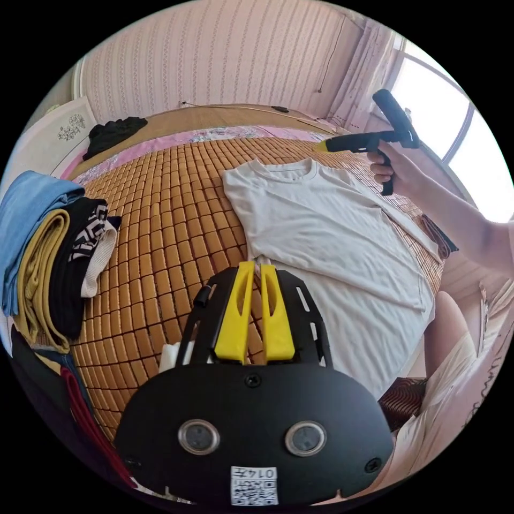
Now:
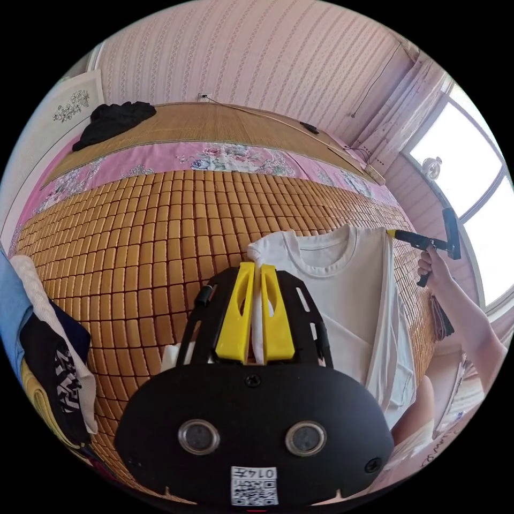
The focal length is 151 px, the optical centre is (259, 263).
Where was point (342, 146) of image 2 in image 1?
[314, 118]
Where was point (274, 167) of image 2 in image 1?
[247, 134]
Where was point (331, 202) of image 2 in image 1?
[299, 147]
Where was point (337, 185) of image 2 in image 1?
[302, 139]
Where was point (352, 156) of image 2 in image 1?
[321, 123]
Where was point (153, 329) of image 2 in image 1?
[156, 217]
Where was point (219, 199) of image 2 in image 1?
[205, 153]
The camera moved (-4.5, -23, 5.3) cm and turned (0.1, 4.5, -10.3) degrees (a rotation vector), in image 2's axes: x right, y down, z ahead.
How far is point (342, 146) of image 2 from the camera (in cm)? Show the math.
In image 1: (314, 118)
Lens distortion: too large to triangulate
Estimated depth ≈ 95.8 cm
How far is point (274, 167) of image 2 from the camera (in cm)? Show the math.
In image 1: (247, 134)
Lens distortion: too large to triangulate
Estimated depth ≈ 45.6 cm
